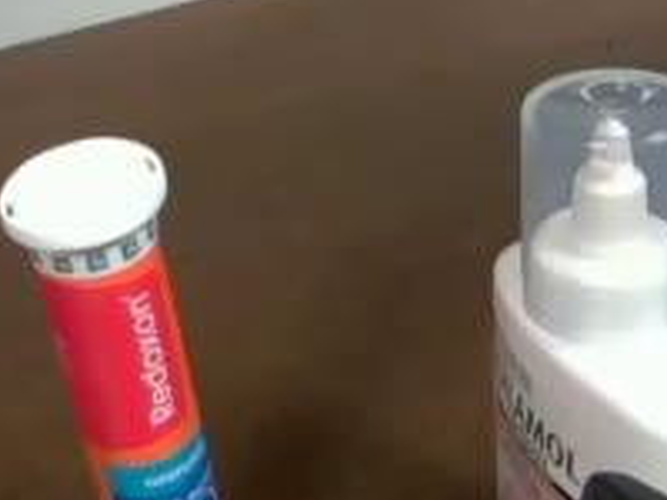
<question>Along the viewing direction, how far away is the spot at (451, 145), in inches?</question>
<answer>The spot at (451, 145) sits about 18.3 in away.</answer>
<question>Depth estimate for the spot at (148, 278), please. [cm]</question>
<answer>Maybe 21.6 cm.</answer>
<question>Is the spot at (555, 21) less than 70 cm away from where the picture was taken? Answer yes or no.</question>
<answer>yes</answer>
